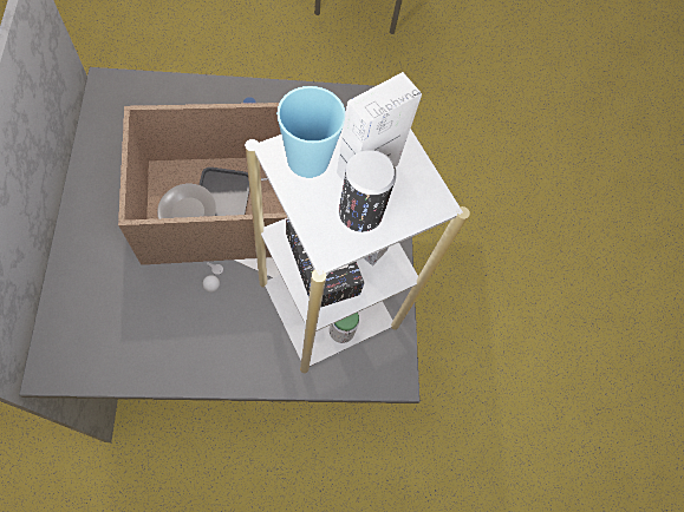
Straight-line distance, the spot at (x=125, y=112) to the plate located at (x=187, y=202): 26 cm.
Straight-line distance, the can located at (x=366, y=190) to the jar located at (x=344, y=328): 60 cm.
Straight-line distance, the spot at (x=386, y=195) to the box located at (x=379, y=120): 10 cm.
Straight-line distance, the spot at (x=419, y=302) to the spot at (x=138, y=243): 134 cm.
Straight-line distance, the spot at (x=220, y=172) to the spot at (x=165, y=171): 14 cm.
